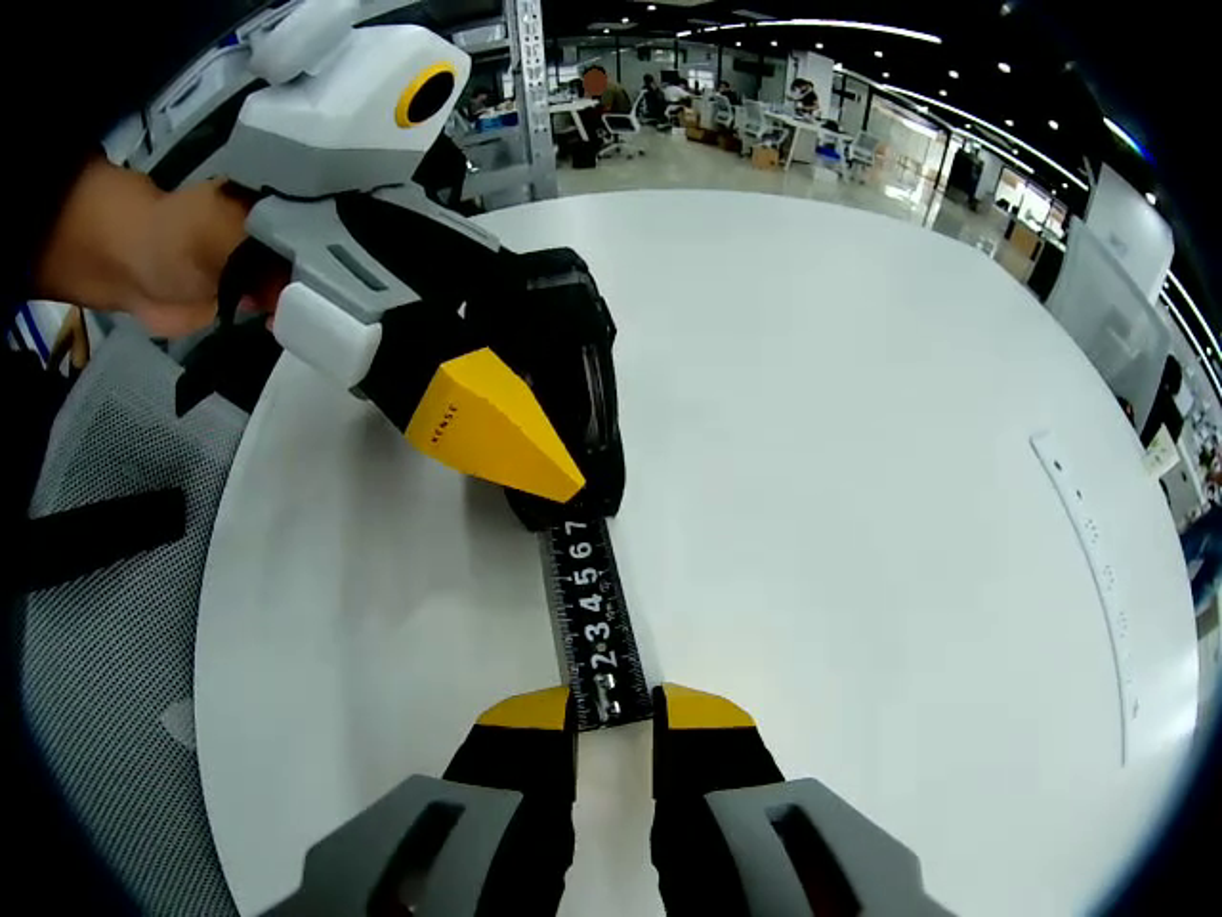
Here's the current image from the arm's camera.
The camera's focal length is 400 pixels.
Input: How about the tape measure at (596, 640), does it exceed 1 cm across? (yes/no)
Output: yes
